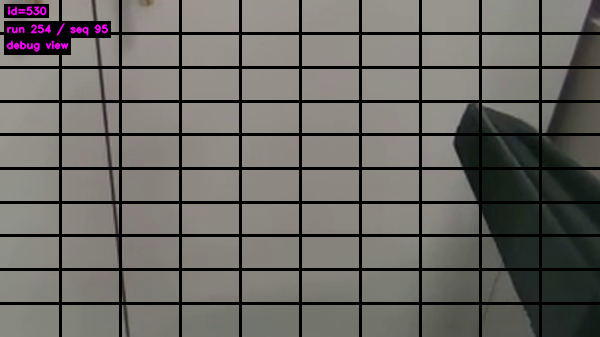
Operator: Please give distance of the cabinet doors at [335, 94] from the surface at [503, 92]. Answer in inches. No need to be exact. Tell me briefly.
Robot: Straight line: 6 in.
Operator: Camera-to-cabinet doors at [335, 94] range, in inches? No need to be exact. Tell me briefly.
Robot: The camera is 22 in from the cabinet doors at [335, 94].
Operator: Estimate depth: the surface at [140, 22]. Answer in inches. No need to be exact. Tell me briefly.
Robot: About 19 in from the camera.
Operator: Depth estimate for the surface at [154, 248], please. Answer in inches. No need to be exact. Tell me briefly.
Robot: That's 25 in.
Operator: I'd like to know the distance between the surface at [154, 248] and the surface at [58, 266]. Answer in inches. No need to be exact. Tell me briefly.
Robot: Around 4 in.
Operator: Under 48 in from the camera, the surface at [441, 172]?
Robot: Yes.
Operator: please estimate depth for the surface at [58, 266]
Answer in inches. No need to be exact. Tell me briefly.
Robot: The depth is 24 in.
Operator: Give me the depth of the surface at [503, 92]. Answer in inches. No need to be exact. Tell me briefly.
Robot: Roughly 24 in from the viewpoint.
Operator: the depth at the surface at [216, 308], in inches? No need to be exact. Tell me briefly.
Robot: 27 in from the camera.
